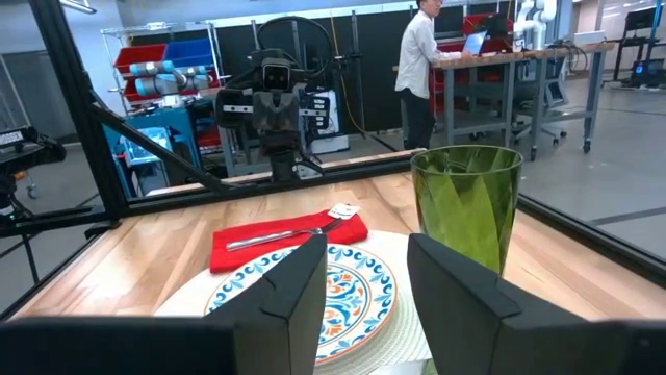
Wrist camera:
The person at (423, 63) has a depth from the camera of 276.3 cm.
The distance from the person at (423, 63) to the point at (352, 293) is 275.8 cm.
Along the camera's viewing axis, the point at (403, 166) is 78.9 cm out.
